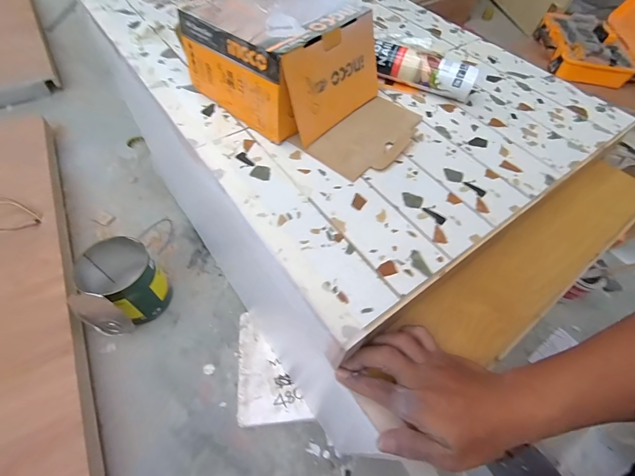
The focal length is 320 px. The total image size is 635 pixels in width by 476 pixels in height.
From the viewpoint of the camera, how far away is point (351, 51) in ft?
1.346

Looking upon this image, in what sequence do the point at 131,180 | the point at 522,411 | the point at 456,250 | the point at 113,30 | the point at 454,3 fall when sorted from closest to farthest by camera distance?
the point at 522,411 → the point at 456,250 → the point at 113,30 → the point at 131,180 → the point at 454,3

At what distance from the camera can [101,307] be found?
0.756 m

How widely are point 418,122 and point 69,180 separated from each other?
123.5cm

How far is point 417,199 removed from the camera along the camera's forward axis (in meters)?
0.380

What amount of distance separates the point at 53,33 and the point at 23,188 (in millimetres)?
1284

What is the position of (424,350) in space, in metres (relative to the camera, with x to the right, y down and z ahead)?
(0.111, 0.117, 0.327)

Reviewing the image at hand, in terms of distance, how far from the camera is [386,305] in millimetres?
301

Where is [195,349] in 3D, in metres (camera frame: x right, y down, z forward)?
(-0.333, 0.306, 0.868)

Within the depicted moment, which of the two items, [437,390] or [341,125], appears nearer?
[437,390]

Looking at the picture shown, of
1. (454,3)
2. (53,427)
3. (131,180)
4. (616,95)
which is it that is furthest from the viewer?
(454,3)

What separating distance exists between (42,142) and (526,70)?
147.2cm

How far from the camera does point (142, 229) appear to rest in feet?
3.480

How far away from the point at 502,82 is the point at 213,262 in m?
0.870

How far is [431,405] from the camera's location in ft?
0.955

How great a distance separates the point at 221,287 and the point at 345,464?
0.568m

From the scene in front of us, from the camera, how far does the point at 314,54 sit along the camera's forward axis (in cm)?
36.5

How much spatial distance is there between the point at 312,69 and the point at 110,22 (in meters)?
0.464

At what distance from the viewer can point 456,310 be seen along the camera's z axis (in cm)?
38.2

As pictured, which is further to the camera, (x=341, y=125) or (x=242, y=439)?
(x=242, y=439)

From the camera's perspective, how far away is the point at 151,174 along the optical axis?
46.73 inches

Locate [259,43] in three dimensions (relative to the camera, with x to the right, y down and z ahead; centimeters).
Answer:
(-6.4, -21.2, 34.5)

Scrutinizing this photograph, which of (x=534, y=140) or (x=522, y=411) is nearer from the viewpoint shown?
(x=522, y=411)
